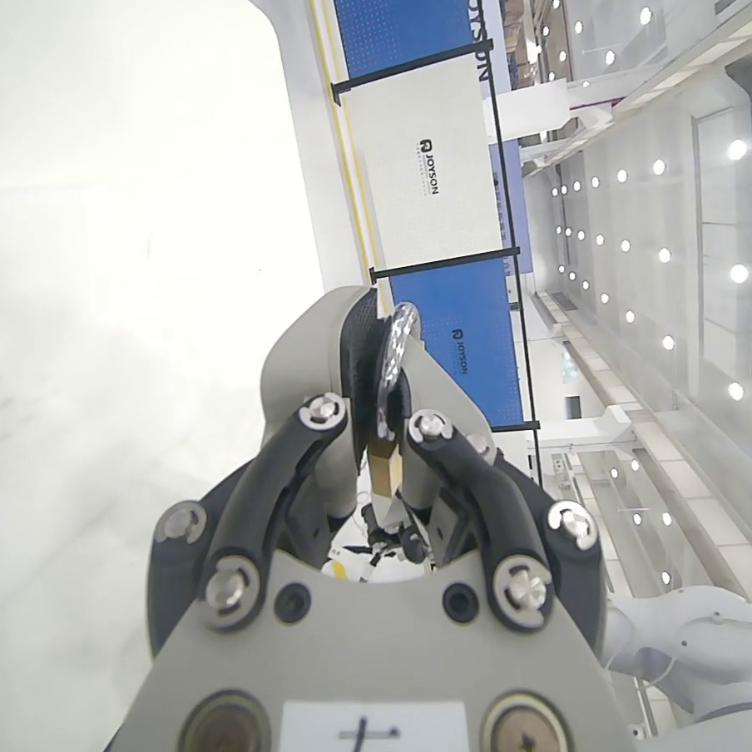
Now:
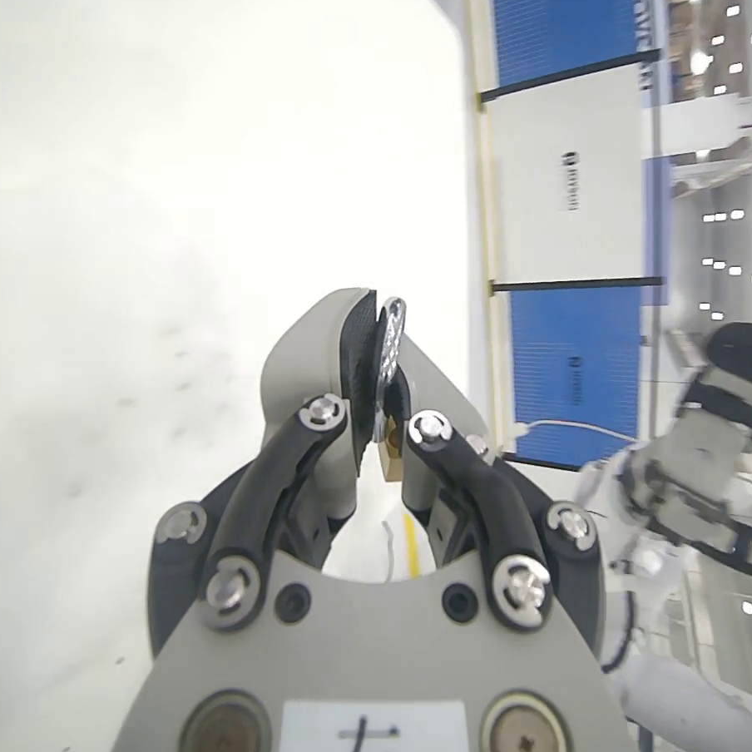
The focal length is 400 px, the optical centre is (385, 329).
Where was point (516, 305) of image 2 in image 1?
[396, 289]
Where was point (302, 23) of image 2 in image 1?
[52, 7]
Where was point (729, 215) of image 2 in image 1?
[570, 187]
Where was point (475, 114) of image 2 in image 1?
[331, 105]
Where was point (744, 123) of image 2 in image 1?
[574, 105]
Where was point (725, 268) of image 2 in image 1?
[573, 234]
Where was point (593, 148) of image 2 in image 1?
[444, 134]
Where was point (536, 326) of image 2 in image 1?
[419, 307]
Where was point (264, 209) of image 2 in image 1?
[20, 207]
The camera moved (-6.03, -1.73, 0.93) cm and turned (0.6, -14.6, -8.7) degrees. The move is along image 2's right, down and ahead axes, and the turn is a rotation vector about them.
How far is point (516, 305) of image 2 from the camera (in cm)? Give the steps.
In image 1: (396, 289)
Lens distortion: small
Without the rotation = (396, 289) rotated by (-0.6, 14.6, 8.7) degrees = (507, 302)
Shift in x = 507 - 516 = -9 px, too small to triangulate
Depth ≈ 298.1 cm
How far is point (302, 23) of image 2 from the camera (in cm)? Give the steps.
In image 1: (52, 7)
Lens distortion: too large to triangulate
Depth ≈ 27.8 cm
